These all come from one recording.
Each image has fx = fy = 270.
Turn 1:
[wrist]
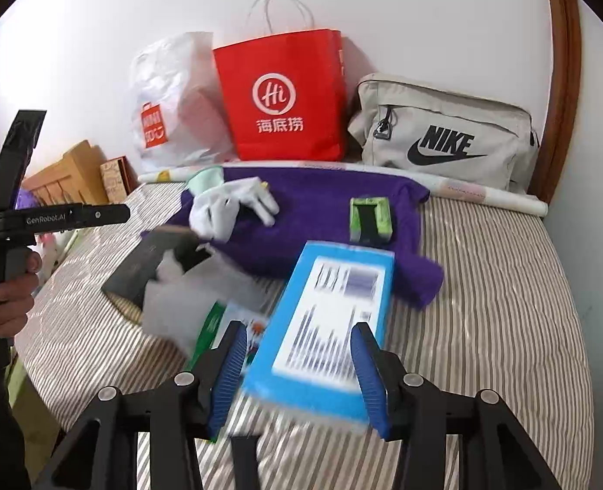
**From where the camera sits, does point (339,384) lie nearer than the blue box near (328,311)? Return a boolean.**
true

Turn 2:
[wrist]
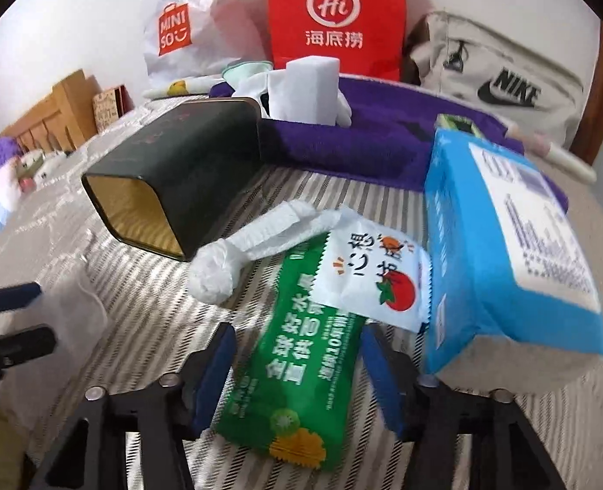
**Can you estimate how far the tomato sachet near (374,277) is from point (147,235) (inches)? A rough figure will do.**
5 in

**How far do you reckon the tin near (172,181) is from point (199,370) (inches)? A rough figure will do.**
4 in

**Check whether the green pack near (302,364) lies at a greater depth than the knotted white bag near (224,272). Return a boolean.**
false

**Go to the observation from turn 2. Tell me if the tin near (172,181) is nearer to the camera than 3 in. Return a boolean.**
false

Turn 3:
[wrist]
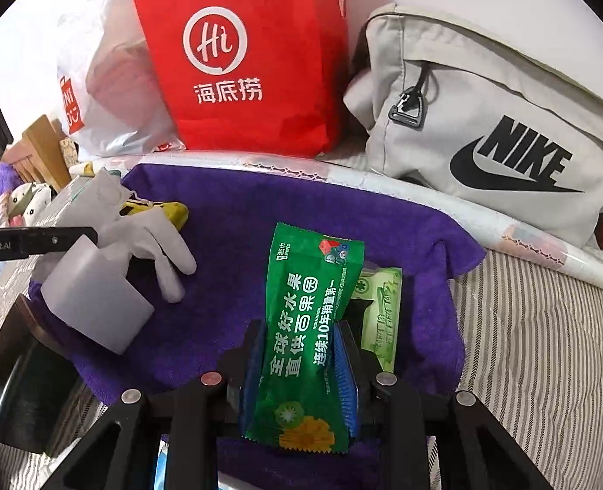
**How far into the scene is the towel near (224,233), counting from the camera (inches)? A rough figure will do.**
9 in

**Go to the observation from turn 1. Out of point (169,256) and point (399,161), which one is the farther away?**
point (399,161)

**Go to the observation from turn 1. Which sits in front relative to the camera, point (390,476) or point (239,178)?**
point (390,476)

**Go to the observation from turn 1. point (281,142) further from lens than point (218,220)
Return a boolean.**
true

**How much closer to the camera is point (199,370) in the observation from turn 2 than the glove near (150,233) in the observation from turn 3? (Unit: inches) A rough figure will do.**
4 in

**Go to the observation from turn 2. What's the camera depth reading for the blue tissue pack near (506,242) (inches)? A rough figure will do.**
3 in

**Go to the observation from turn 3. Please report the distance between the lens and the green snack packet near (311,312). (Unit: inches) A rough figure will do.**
5 in

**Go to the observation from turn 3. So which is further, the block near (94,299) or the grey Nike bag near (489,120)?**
the grey Nike bag

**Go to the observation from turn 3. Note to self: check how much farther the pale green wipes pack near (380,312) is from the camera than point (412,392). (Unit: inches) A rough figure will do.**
3 in

